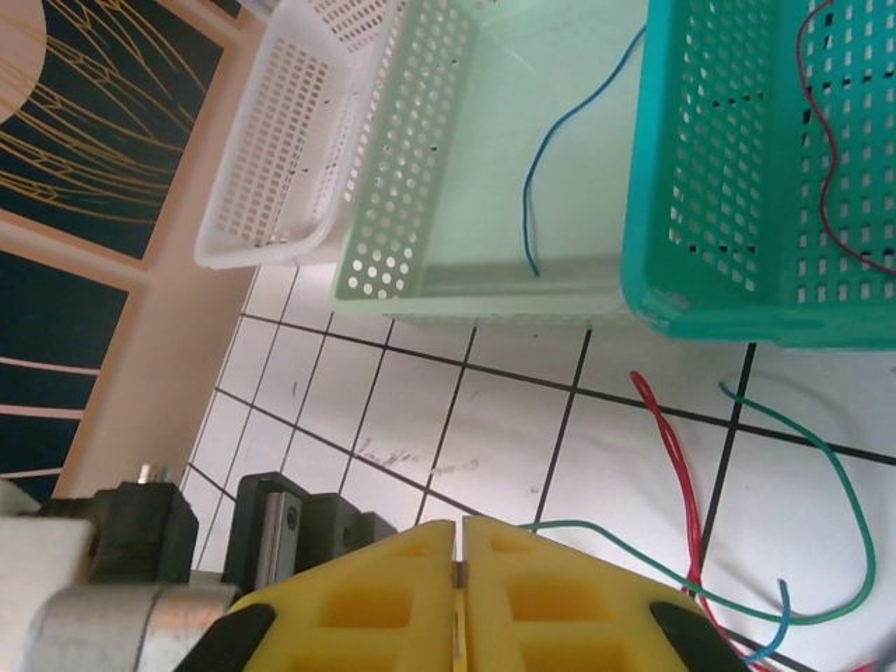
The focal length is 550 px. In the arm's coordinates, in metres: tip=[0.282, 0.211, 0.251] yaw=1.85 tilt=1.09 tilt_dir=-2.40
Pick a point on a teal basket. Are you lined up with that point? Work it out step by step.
Teal basket: pixel (732, 259)
Where the gripper would land if it went straight down: (791, 580)
Gap right in the image: about 0.020 m, ignoring height (the point only appears left of the landing spot because of the viewpoint)
Gap up in the image: about 0.147 m
Image right, in the arm's axes = (cos(yaw), sin(yaw)) = (cos(1.85), sin(1.85)) = (-0.276, 0.961)
Image up, in the arm's axes = (-sin(yaw), cos(yaw)) = (-0.961, -0.276)
Move = gap right * image right + gap up * image up = 0.020 * (-0.276, 0.961) + 0.147 * (-0.961, -0.276) = (-0.147, -0.021) m
Target = tip + move = (0.282, 0.211) + (-0.147, -0.021) = (0.135, 0.190) m
Distance to move = sqrt((-0.147)^2 + (-0.021)^2) = 0.148 m
Lined up (within 0.02 m)? 0.148 >= 0.02, so no
